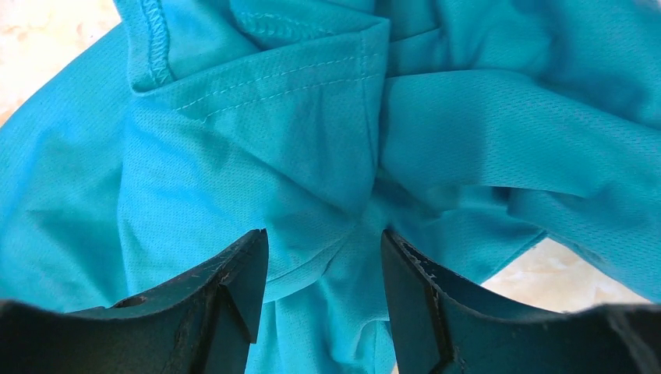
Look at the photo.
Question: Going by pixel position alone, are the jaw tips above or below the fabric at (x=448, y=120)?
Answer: below

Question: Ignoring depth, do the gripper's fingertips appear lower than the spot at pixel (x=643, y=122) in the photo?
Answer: yes

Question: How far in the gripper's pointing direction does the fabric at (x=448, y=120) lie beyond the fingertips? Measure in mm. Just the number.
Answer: 13

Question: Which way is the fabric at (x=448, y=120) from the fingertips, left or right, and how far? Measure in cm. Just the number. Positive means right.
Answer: 4.5

